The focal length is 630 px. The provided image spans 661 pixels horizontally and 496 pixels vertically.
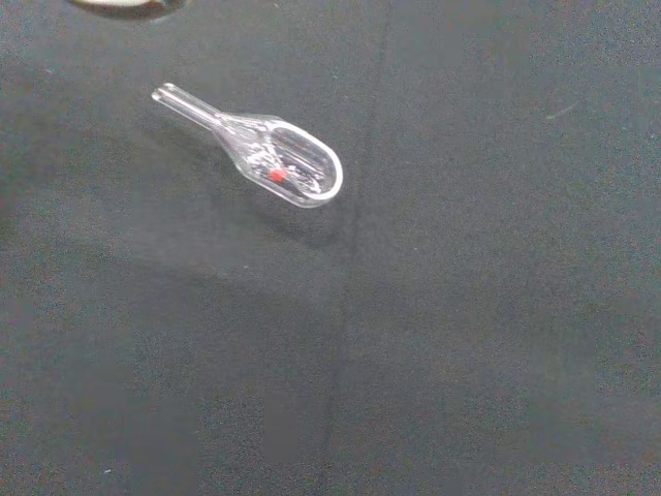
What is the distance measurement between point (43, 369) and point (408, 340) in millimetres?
171

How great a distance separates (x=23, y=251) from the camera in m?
0.29

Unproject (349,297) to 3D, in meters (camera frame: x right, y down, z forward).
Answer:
(0.008, 0.025, 0.326)

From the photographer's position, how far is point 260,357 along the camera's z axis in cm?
30.0

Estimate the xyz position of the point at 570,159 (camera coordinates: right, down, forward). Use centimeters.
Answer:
(15.4, -5.8, 41.2)

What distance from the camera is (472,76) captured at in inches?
16.52

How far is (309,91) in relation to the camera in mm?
376

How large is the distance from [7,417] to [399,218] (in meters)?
0.21

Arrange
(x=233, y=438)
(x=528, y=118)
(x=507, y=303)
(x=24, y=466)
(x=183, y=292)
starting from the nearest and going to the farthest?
(x=24, y=466) → (x=233, y=438) → (x=183, y=292) → (x=507, y=303) → (x=528, y=118)

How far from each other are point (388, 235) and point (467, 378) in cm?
8.7

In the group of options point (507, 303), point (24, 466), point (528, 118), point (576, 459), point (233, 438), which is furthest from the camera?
point (528, 118)

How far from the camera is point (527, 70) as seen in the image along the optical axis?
0.44 meters

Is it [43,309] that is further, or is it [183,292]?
[183,292]

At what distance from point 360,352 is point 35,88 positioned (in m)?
0.21

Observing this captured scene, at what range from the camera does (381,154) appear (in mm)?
371

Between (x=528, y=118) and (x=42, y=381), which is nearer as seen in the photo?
(x=42, y=381)

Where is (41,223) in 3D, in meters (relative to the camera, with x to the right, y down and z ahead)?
(-0.137, -0.012, 0.298)

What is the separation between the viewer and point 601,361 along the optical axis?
1.155ft

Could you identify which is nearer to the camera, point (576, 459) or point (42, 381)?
point (42, 381)

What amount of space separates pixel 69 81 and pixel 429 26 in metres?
0.23

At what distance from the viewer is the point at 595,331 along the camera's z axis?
359 millimetres

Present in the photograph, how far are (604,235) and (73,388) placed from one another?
31.0cm

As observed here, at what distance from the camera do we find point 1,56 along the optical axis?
33.0 cm
